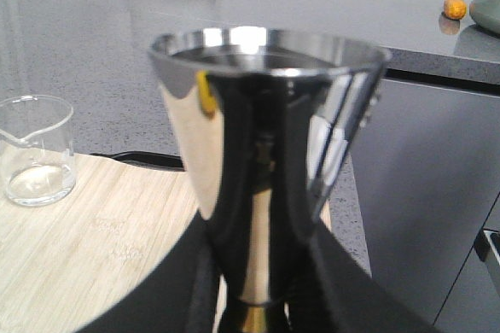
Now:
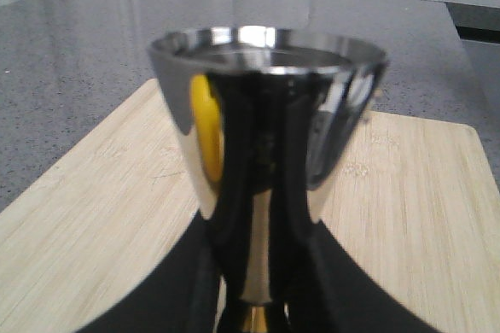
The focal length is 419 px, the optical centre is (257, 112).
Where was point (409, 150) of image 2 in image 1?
hidden
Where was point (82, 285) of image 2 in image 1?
out of view
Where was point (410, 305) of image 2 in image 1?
out of view
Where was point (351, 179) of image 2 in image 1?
hidden
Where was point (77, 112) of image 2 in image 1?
out of view
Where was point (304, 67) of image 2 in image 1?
moved
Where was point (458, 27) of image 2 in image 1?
hidden
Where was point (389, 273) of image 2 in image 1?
out of view
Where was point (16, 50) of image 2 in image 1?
out of view
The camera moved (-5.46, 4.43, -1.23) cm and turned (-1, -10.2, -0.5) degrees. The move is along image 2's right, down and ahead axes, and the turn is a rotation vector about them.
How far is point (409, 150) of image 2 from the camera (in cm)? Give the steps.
In image 1: hidden, so can't triangulate
Estimated depth ≈ 30.0 cm
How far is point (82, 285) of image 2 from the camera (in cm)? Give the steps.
In image 1: out of view, so can't triangulate
Estimated depth ≈ 19.7 cm
